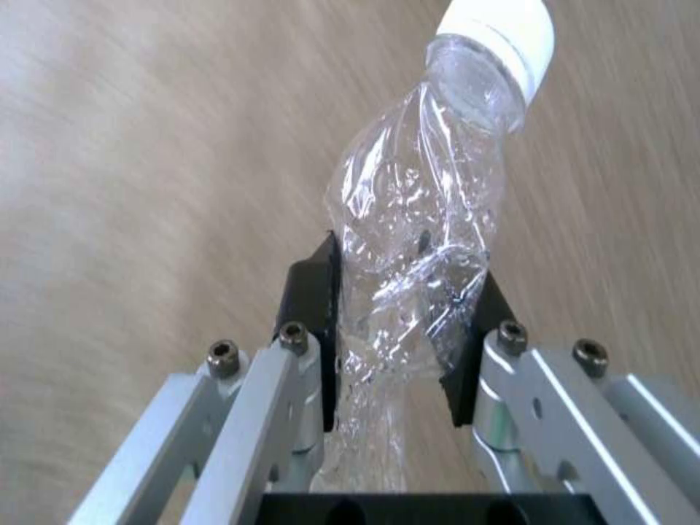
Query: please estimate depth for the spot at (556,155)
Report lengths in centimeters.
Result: 27
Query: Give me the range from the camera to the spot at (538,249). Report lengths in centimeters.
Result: 25
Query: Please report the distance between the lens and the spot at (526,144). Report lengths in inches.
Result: 11
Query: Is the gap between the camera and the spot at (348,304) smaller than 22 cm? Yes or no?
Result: yes
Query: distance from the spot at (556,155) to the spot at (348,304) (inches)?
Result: 9
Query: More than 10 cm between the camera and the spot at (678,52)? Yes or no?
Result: yes
